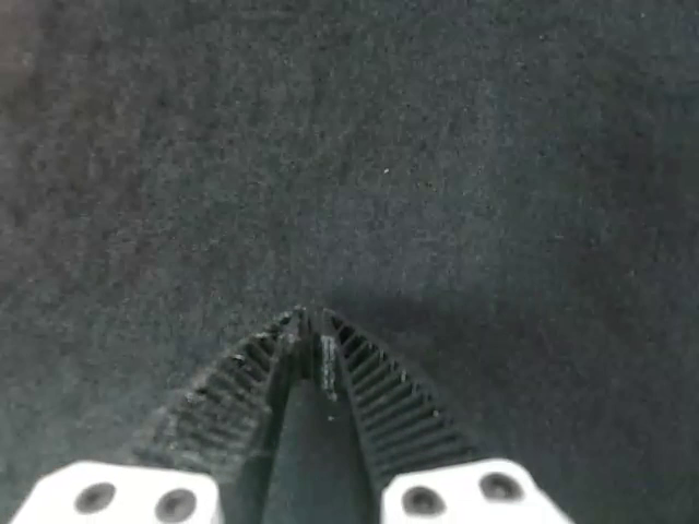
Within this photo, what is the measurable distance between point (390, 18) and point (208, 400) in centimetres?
10.7

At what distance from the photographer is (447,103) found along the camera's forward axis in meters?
0.133

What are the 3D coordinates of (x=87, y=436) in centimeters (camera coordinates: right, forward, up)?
(-6.2, 12.1, -4.4)

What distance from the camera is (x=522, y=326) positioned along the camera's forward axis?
130 millimetres

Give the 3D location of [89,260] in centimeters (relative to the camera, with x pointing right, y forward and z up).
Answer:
(-6.3, 12.4, -0.1)

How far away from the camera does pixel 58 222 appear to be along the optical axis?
0.406ft

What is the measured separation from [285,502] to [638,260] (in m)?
0.112

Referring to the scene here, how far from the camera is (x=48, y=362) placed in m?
0.122

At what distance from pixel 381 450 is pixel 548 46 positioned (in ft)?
0.382

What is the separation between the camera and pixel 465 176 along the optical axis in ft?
0.432

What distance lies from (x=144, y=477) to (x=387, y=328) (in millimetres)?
68

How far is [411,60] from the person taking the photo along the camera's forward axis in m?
0.134

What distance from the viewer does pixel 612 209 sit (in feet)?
0.440

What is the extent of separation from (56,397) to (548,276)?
0.128m

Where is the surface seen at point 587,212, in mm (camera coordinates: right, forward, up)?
(65, 134, 11)

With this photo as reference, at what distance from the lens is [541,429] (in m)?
0.129

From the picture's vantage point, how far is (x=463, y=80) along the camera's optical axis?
0.440 feet
